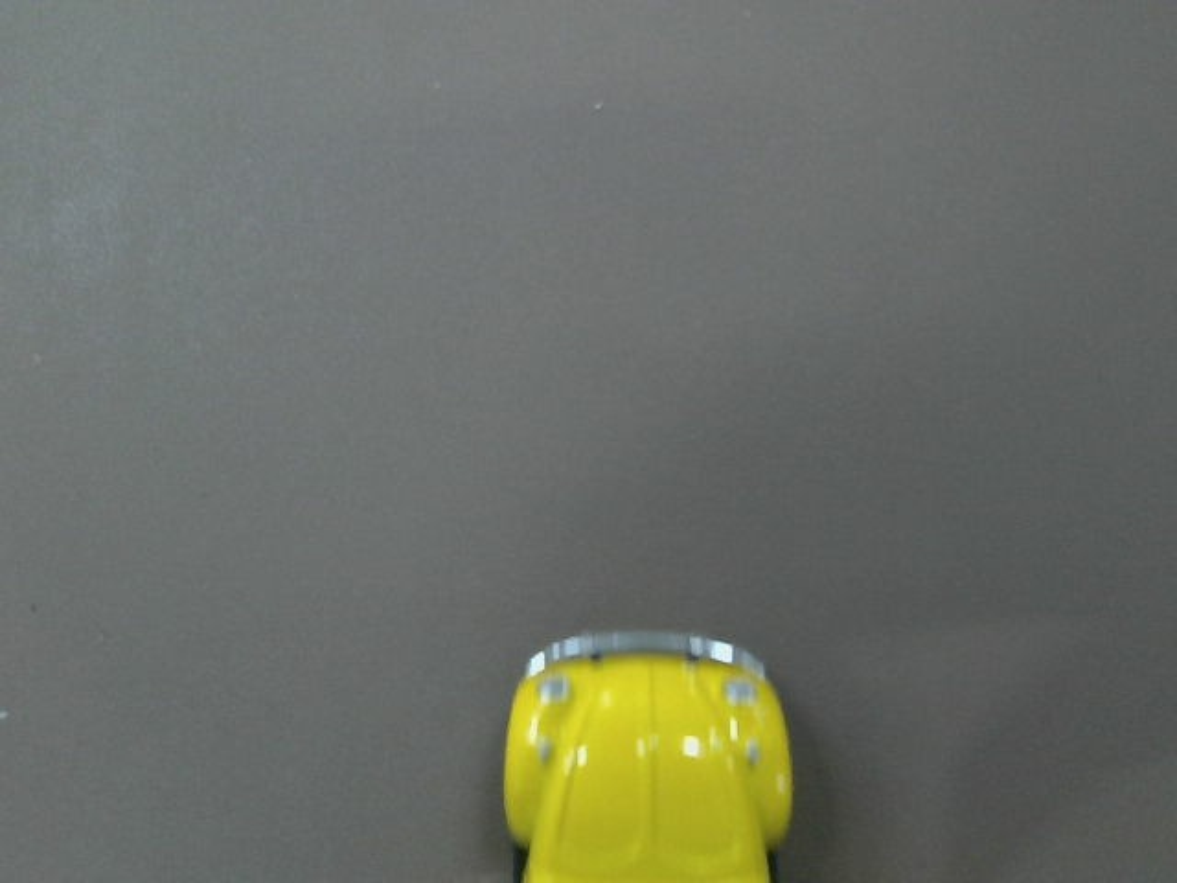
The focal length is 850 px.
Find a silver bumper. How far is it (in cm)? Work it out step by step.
Position in the image: (629, 648)
Opposite edges: (536, 653), (755, 655)
Size in the image = sqrt((755 - 536)^2 + (655 - 653)^2) = 219 px
Physical size: about 4.2 cm
Depth = focal length * physical size / size in the image = 850 * 4.2 / 219 = 16.3 cm
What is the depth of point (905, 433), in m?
0.17
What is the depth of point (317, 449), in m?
0.17
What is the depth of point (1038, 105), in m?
0.18
